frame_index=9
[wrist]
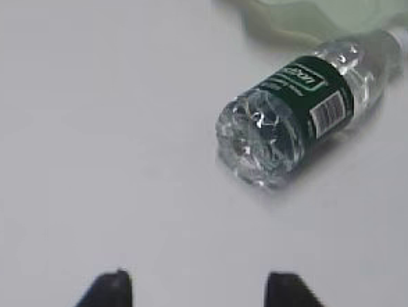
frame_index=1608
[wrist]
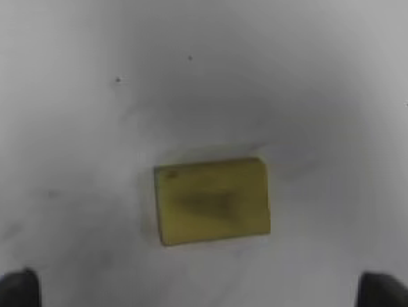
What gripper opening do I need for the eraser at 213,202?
1 in
